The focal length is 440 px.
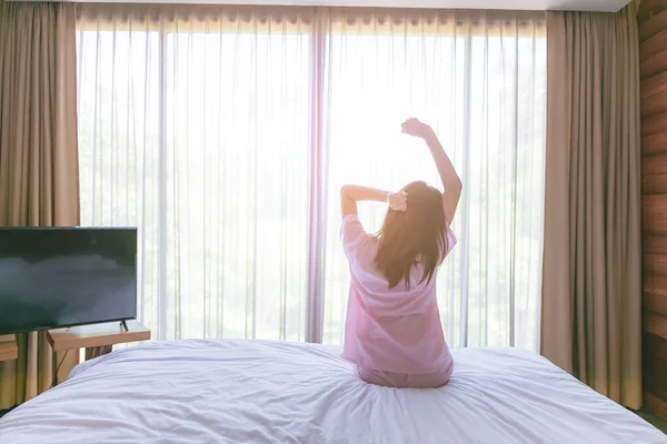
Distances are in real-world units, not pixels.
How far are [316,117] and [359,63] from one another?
0.44m

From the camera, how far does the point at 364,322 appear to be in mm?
1479

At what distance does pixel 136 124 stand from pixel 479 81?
219 cm

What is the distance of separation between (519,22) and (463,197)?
3.88 feet

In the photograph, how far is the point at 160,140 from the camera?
2.78 meters

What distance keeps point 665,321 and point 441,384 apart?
2078 millimetres

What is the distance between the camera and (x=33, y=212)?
2.63 m

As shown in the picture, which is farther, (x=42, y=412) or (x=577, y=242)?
(x=577, y=242)

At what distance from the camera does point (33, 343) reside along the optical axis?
2.63 m

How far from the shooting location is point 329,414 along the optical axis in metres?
1.10

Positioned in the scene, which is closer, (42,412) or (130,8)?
(42,412)

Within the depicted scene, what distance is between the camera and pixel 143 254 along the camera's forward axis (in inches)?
109

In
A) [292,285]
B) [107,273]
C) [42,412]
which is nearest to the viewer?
[42,412]

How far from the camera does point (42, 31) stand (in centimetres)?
268

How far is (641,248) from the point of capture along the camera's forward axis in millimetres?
2807

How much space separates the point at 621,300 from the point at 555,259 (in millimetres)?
531

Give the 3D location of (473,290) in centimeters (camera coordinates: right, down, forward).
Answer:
(89, 44, 284)

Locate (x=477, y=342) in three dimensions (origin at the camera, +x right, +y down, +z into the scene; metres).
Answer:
(0.92, 0.77, 2.83)

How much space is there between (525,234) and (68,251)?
2673mm

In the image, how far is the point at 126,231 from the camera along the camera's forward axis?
2422 mm

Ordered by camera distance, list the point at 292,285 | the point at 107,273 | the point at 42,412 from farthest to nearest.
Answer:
the point at 292,285
the point at 107,273
the point at 42,412

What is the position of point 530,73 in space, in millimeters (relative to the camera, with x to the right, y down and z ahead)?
(1271, -956, 2859)
